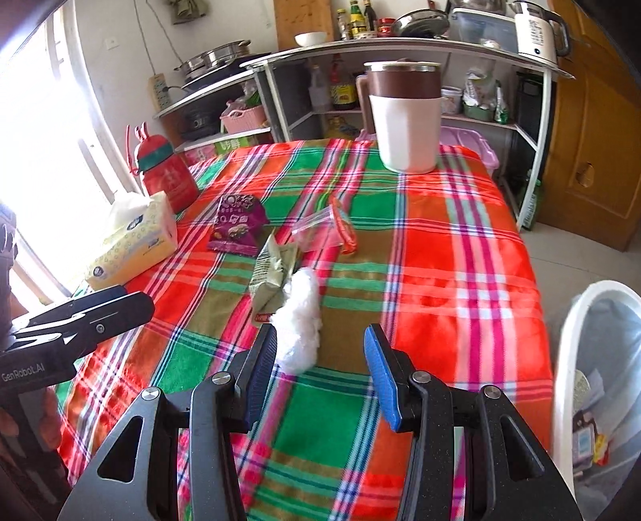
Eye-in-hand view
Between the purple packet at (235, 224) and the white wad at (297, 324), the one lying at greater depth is the purple packet.
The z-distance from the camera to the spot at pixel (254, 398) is 7.8 cm.
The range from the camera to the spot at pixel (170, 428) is 6.0 cm.
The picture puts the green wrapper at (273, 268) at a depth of 18.7 cm.
